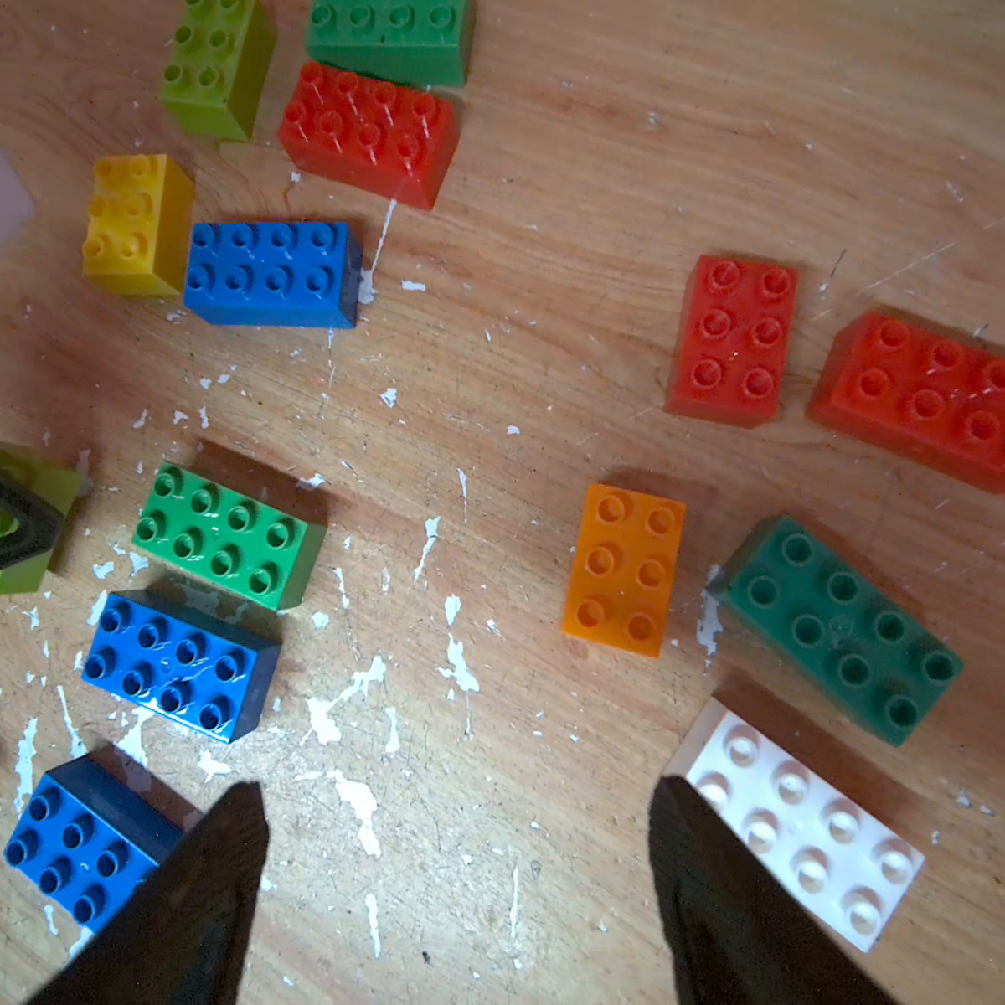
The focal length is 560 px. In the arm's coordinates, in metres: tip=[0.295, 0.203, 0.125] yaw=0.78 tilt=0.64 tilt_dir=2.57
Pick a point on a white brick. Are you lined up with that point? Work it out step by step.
White brick: at (796, 822)
Spot straight below the gripper: (514, 693)
Offset right in the picture ~ 0.086 m
Offset up in the picture ~ -0.029 m
Picture right, in the arm's axes = (cos(yaw), sin(yaw)) = (cos(0.78), sin(0.78)) = (0.711, 0.703)
Picture up, in the arm's axes = (-sin(yaw), cos(yaw)) = (-0.703, 0.711)
Move = offset right * picture right + offset up * picture up = 0.086 * (0.711, 0.703) + (-0.029) * (-0.703, 0.711) = (0.082, 0.040) m
Goal = tip + move = (0.295, 0.203) + (0.082, 0.040) = (0.377, 0.243) m
Distance to move = sqrt(0.082**2 + 0.040**2) = 0.091 m
Lined up (within 0.02 m)? 0.091 >= 0.02, so no
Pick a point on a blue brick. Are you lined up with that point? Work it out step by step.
Blue brick: at (90, 848)
Spot straight below the gripper: (514, 693)
Offset right in the picture ~ -0.150 m
Offset up in the picture ~ -0.053 m
Picture right, in the arm's axes = (cos(yaw), sin(yaw)) = (cos(0.78), sin(0.78)) = (0.711, 0.703)
Picture up, in the arm's axes = (-sin(yaw), cos(yaw)) = (-0.703, 0.711)
Move = offset right * picture right + offset up * picture up = -0.150 * (0.711, 0.703) + (-0.053) * (-0.703, 0.711) = (-0.069, -0.143) m
Goal = tip + move = (0.295, 0.203) + (-0.069, -0.143) = (0.226, 0.060) m
Distance to move = sqrt((-0.069)**2 + (-0.143)**2) = 0.159 m
Lined up (within 0.02 m)? 0.159 >= 0.02, so no
